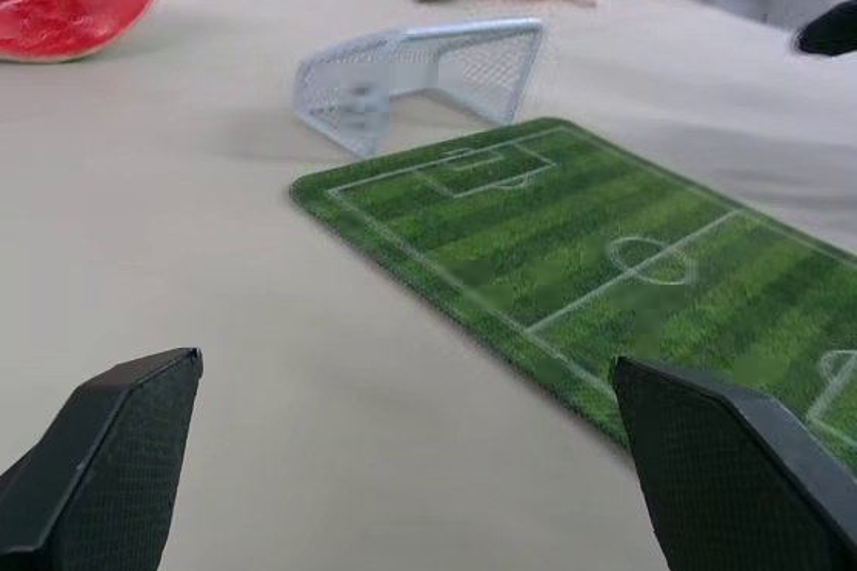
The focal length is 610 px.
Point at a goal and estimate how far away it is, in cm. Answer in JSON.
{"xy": [419, 73], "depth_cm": 36.2}
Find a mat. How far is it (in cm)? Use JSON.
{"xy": [611, 259], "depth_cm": 23.4}
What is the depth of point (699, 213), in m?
0.276
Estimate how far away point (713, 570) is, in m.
0.073
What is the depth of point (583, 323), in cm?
19.8
